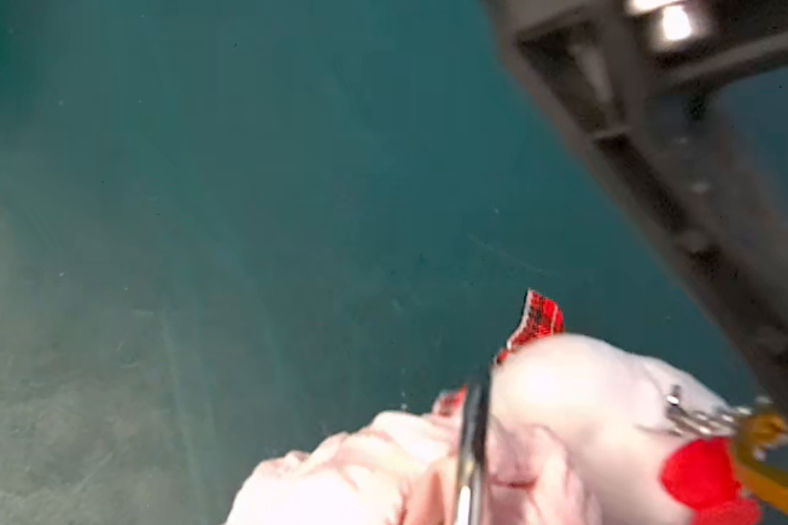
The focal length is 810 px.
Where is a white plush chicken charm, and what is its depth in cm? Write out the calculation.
Location: (599, 395)
Opposite edges: (494, 374), (759, 516)
Size in pixels = sqrt((759 - 494)^2 + (516 - 374)^2) = 301 px
Actual size ≈ 5.4 cm
Distance = focal length * actual size / size in pixels = 810 * 5.4 / 301 = 14.5 cm
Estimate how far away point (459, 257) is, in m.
0.29
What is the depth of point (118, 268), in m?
0.28
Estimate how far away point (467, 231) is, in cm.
30.0
